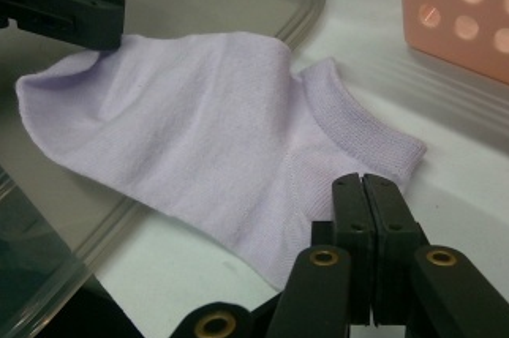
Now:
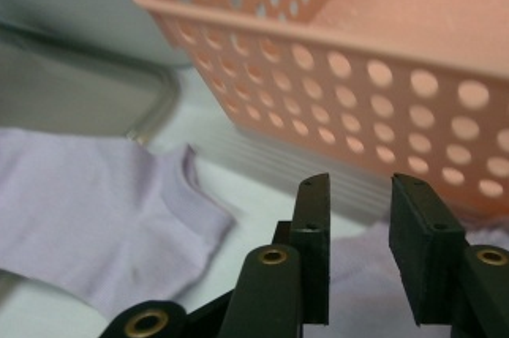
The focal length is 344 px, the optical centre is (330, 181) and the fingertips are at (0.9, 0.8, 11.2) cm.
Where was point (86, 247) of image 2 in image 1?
[230, 183]
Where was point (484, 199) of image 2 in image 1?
out of view
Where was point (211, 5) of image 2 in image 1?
out of view
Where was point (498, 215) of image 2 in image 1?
out of view
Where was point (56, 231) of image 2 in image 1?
[193, 158]
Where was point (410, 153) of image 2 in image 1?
out of view
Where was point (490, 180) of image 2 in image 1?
out of view
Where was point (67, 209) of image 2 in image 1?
[202, 131]
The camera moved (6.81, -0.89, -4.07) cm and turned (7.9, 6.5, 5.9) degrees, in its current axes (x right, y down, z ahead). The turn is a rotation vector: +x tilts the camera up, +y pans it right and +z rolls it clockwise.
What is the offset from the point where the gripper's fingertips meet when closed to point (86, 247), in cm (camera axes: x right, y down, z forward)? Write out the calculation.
Match in image 1: (230, 183)
Lens distortion: small
Corrected for the turn = (230, 183) rotated by (-7.9, -6.5, -5.9) degrees = (188, 245)
Disparity in x = 188 - 86 = 102 px
Pixels from centre = 188 - 330 = -142 px
Depth = (focal length * move right - pixels from centre * move ahead) / disparity = (344 * 6.81 - (-142) * (-4.07)) / 102 = (2342.64 - 577.94) / 102 = 1764.7 / 102 = 17.3 cm
Right of the camera: about -12.4 cm
Down from the camera: about 3.4 cm
Offset = (right, down, depth) - fingertips = (-12.4, 3.4, 17.3) - (0.9, 0.8, 11.2) = (-13.3, 2.6, 6.1) cm
Between the fingers? no
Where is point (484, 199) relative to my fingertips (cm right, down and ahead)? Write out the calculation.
Match in image 1: out of view, so can't triangulate
Depth by eye: about 14.1 cm
Right of the camera = (x - centre x) * depth / focal length = (484 - 330) * 14.1 / 344 = 6.3 cm
Down from the camera = (y - centre y) * depth / focal length = (199 - 181) * 14.1 / 344 = 0.7 cm
Offset = (right, down, depth) - fingertips = (6.3, 0.7, 14.1) - (0.9, 0.8, 11.2) = (5.4, -0.1, 2.9) cm
Between the fingers? no
